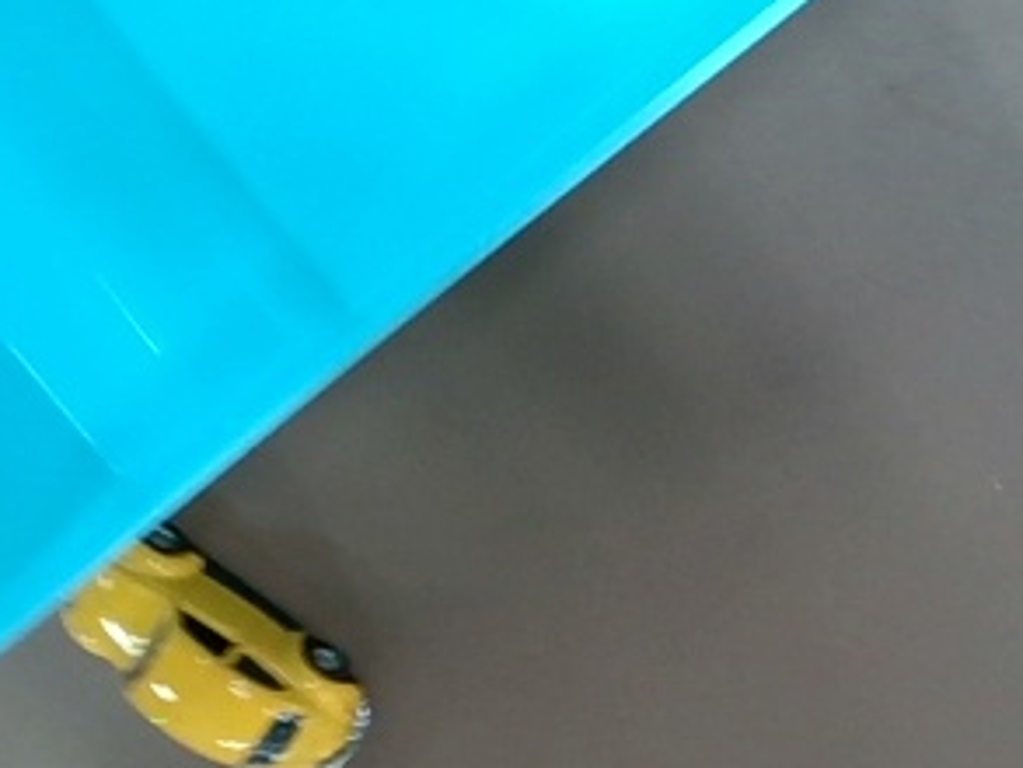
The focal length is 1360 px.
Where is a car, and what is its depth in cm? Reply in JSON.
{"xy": [218, 678], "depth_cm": 43.6}
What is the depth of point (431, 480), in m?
0.44
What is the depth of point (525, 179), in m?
0.38
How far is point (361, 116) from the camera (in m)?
0.41
